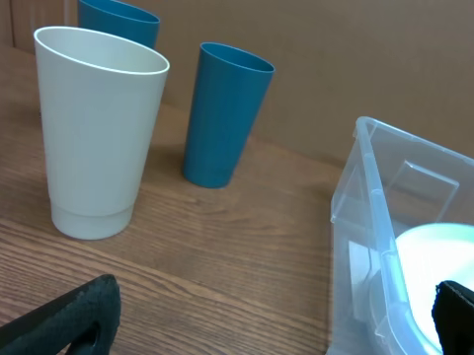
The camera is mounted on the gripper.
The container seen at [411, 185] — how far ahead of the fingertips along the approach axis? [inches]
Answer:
14.5 in
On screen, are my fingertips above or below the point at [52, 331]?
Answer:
above
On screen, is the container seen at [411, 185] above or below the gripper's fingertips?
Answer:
above
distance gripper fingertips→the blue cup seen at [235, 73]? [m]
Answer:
0.285 m
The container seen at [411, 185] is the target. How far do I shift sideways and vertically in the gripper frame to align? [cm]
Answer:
20.2 cm to the right and 15.6 cm down
